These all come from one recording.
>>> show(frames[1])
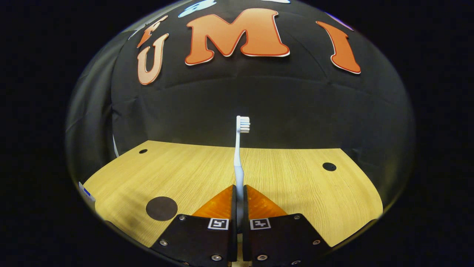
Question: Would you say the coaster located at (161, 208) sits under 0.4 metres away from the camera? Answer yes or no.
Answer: yes

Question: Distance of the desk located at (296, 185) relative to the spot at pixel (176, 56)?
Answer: About 0.635 metres apart.

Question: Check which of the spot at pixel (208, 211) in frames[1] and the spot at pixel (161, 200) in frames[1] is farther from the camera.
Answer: I think the spot at pixel (161, 200) in frames[1].

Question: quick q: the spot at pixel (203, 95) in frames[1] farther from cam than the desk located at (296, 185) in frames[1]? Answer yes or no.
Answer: yes

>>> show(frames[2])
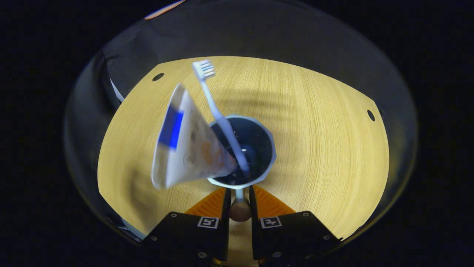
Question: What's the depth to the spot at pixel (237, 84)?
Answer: The depth is 0.262 metres.

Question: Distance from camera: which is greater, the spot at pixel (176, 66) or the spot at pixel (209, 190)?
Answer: The spot at pixel (176, 66), by depth.

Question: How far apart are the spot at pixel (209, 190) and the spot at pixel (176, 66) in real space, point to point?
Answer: Looks like 0.469 metres.

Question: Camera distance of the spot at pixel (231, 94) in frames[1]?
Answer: About 0.374 metres from the camera.

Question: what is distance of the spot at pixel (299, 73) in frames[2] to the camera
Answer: About 0.273 metres from the camera.

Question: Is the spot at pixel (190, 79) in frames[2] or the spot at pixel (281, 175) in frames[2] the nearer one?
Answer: The spot at pixel (281, 175) in frames[2] is nearer.

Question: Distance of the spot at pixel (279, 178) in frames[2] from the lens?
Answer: It's roughly 0.183 metres from the lens.

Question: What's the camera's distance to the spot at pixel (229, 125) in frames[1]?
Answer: Depth: 0.429 metres.

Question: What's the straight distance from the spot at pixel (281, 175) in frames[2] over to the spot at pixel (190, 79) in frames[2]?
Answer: Close to 0.357 metres.

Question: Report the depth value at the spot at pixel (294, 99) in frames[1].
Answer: Its depth is about 0.332 metres.

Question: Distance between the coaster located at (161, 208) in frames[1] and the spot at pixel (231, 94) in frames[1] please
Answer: Approximately 0.422 metres.

